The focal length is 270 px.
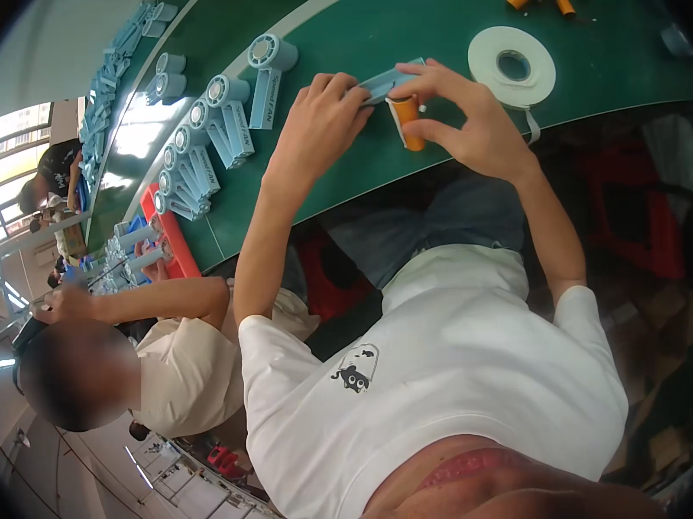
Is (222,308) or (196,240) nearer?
(222,308)

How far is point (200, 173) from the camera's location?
0.424 meters

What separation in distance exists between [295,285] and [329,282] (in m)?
0.166

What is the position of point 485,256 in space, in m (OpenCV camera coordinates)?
(0.276, -0.006, 0.478)

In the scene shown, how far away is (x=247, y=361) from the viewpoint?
0.311 metres

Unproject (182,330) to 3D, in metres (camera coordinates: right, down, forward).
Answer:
(-0.302, 0.130, 0.411)

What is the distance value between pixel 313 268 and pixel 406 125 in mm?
714

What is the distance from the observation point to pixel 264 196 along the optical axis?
27.8 cm

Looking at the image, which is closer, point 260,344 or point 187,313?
point 260,344

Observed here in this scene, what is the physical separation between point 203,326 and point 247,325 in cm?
13.7

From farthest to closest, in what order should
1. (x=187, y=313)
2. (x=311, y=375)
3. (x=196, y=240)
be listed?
(x=196, y=240) → (x=187, y=313) → (x=311, y=375)

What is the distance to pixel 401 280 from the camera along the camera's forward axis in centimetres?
52.8

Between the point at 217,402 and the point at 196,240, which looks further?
the point at 196,240

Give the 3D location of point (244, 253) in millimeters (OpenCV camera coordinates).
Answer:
(-133, -8, 329)

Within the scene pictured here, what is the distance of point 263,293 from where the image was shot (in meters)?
0.350

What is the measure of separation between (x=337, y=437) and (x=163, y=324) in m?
0.732

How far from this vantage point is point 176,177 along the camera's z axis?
0.453 meters

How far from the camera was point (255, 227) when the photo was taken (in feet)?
0.998

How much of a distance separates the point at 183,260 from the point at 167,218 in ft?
0.372

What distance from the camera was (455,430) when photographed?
0.538ft

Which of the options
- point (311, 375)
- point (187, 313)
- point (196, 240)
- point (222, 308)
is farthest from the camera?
point (196, 240)

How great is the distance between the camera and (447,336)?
0.309 m

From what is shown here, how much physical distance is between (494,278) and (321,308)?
551 millimetres
